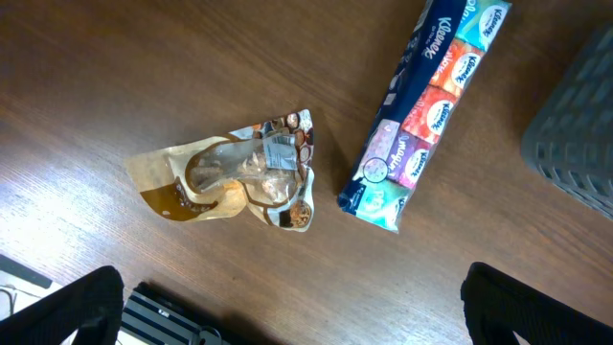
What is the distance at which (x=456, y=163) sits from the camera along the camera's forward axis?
15.32 inches

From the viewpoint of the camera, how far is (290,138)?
37.2cm

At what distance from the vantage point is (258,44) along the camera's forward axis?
0.371 metres

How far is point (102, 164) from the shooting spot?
1.292 feet

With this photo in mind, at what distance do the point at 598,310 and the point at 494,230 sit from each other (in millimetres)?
185

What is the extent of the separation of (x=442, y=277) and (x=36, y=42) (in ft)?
1.931

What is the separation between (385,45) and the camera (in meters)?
0.370

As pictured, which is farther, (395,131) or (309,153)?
(309,153)

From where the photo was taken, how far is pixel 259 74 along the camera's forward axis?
376 mm

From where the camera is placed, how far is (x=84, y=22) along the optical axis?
37.0 cm

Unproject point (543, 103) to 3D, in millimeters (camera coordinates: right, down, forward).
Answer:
(289, -85, 377)

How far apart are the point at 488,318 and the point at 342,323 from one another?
1.225ft

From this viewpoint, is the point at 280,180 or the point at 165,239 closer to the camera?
the point at 280,180

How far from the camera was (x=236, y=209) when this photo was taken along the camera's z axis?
1.159 ft

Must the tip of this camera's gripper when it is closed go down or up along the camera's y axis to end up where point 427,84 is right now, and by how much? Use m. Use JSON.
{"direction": "up", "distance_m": 0.125}

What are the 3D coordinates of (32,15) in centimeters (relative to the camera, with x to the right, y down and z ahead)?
(-33.1, -18.9, 37.0)

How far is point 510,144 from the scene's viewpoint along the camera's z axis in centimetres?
38.5

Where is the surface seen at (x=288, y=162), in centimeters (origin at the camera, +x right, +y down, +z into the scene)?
(-2.2, -1.3, 35.5)

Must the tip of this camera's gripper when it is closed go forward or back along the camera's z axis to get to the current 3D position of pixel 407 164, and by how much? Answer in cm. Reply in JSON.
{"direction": "forward", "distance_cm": 23.4}

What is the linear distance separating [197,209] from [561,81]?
453mm

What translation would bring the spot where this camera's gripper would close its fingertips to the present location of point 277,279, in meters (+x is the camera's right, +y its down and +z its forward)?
(-0.040, 0.107, 0.318)

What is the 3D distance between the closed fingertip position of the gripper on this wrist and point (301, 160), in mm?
272

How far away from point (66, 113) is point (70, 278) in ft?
0.721

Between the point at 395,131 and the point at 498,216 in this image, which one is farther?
the point at 498,216

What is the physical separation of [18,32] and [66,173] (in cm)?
17.7
